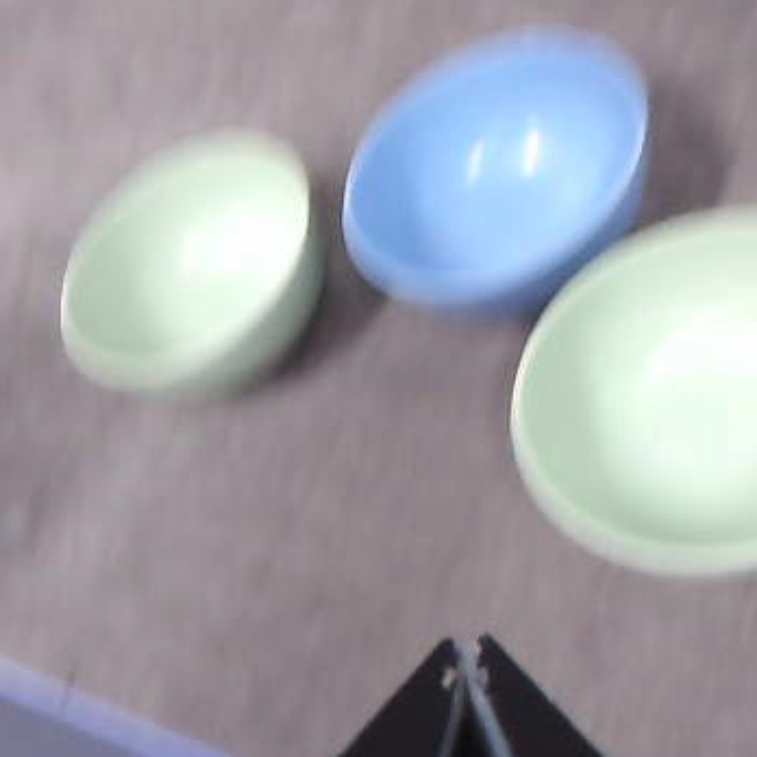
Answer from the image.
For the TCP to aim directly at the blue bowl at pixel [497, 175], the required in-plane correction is 0.015 m right and 0.036 m up.
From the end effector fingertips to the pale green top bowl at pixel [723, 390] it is 0.273 m.
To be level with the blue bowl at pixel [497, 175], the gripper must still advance 0.378 m.
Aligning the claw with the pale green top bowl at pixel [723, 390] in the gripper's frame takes 0.100 m right and 0.035 m down.
